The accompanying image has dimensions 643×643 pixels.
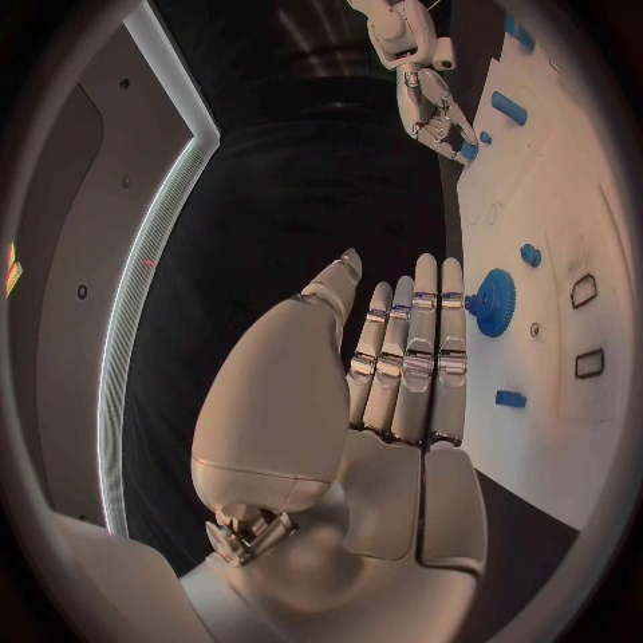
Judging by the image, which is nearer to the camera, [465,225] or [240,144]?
[465,225]

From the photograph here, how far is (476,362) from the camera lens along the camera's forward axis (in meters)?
0.17

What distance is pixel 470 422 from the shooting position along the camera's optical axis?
0.466 feet

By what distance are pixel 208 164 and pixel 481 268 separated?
6.045 feet

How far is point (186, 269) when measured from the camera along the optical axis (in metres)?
0.85

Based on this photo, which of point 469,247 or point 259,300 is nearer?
point 469,247

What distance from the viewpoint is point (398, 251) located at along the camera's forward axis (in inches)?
25.60

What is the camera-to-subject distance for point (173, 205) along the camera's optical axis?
3.230 feet

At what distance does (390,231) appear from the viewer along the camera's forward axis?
0.68 metres

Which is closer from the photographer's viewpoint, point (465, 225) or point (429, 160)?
point (465, 225)

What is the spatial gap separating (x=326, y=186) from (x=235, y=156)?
34.16 inches

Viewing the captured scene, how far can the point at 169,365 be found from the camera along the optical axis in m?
0.73

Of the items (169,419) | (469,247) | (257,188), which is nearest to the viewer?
(469,247)

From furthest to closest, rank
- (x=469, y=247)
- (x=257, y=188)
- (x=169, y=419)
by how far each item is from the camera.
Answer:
(x=257, y=188), (x=169, y=419), (x=469, y=247)

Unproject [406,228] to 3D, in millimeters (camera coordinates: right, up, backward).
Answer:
(332, 307, -666)

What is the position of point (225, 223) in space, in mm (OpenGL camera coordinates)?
(-543, 441, -871)

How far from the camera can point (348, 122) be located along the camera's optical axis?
911 mm

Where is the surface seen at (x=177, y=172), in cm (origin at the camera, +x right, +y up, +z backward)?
(-111.2, 91.5, -93.7)

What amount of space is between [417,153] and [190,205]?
4.930ft

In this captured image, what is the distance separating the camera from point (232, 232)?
33.07 inches

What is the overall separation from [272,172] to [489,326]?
113.5 centimetres

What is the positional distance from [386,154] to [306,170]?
435 millimetres

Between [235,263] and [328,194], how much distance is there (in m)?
0.51
